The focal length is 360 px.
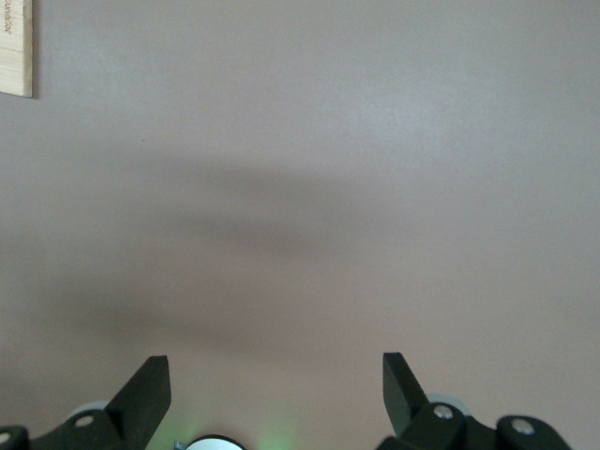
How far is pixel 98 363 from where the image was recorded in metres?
0.674

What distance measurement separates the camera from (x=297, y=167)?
55.4cm

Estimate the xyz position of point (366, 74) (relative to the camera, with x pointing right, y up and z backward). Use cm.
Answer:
(9.0, 21.6, -51.3)

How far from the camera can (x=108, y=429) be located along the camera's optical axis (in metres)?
0.099

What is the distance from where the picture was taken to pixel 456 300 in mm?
576

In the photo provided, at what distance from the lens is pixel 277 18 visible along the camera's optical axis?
0.508 m

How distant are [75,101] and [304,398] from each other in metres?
0.625

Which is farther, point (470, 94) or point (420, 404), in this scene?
point (470, 94)

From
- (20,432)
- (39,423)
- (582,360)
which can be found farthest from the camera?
(39,423)

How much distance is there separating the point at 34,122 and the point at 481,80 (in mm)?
686

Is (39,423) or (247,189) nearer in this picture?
(247,189)

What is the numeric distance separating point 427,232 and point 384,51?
0.272m

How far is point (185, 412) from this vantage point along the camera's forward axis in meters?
0.680

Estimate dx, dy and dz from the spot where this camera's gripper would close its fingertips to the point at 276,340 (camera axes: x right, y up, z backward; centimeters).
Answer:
(-3.4, -13.7, -46.2)

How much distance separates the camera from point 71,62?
1.808 feet

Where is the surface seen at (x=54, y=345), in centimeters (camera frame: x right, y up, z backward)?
(-46.5, -22.4, -67.6)

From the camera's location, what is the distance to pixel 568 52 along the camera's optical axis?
18.91 inches

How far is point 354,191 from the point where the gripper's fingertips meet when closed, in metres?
0.416

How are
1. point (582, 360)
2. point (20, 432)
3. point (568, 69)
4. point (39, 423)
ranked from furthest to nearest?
point (39, 423) > point (582, 360) > point (568, 69) > point (20, 432)

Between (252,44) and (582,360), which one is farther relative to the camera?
(582,360)

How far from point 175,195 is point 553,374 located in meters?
0.680

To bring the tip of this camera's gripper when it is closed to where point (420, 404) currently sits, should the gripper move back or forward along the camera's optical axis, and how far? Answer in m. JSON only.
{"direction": "back", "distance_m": 0.050}

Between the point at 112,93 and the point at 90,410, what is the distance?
22.32 inches

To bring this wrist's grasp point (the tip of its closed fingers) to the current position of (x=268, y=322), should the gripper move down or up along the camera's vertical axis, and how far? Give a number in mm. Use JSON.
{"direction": "down", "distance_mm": 103}

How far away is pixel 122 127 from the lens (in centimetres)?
56.7

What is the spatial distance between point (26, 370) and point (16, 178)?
1.230ft

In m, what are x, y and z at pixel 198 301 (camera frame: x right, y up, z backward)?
(-0.179, -0.129, -0.623)
